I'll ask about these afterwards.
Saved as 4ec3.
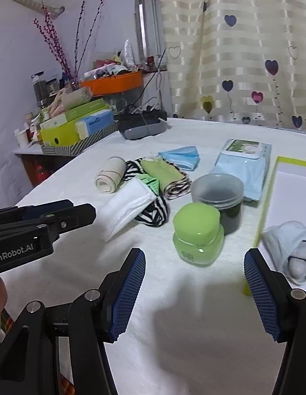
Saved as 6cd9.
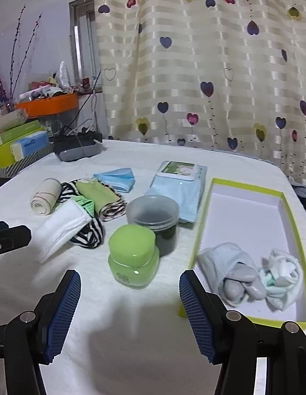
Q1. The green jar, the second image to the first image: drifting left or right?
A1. Right

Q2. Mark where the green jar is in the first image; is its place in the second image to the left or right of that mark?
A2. Left

